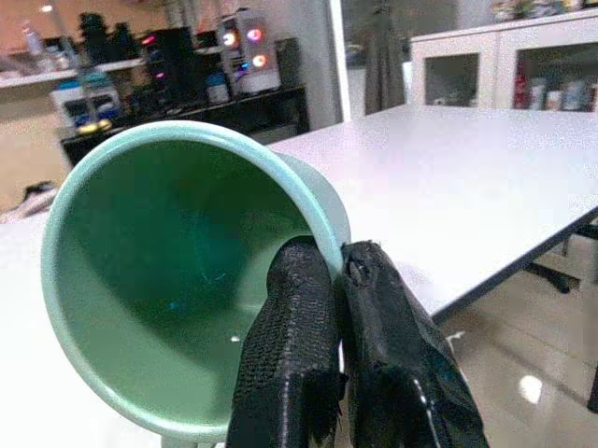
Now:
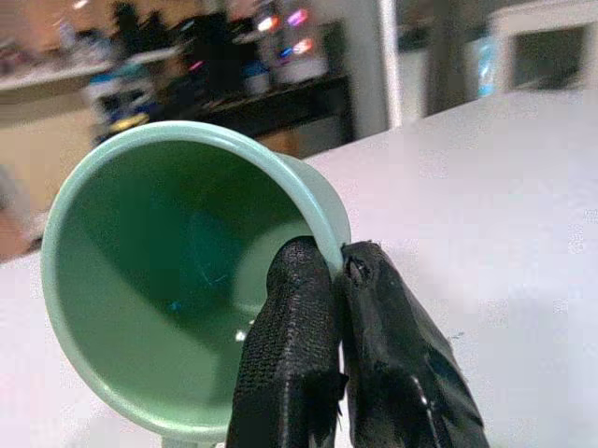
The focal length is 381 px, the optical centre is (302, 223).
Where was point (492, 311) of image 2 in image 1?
hidden
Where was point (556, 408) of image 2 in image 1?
hidden
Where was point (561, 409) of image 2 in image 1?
hidden
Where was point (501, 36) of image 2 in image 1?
[419, 58]
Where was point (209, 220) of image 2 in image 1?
moved
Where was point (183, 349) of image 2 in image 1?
moved
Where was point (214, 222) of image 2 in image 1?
moved
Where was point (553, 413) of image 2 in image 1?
hidden
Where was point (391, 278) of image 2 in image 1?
on the gripper
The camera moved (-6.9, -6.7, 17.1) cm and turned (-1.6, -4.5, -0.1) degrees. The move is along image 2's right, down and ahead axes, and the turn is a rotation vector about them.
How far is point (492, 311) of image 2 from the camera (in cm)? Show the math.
Match in image 1: hidden, so can't triangulate
Depth by eye ≈ 28.1 cm
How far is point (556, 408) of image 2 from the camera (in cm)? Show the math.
Match in image 1: hidden, so can't triangulate
Depth by eye ≈ 20.8 cm
